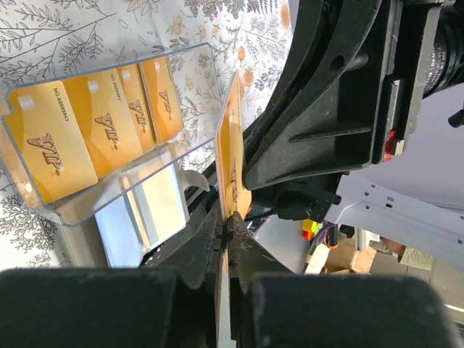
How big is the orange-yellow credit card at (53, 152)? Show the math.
True span ~ 8.4 cm
Edges: (27, 87), (70, 193)
Span in pixels = sqrt((70 - 27)**2 + (193 - 87)**2) = 114 px
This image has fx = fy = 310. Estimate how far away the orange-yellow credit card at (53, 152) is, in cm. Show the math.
Depth = focal length * true span / span in pixels = 310 * 8.4 / 114 = 22.8 cm
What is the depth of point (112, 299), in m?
0.032
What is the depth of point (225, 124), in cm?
11.6
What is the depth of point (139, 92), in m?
0.304
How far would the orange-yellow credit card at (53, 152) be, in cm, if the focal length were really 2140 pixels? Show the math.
Depth = focal length * true span / span in pixels = 2140 * 8.4 / 114 = 157.7 cm
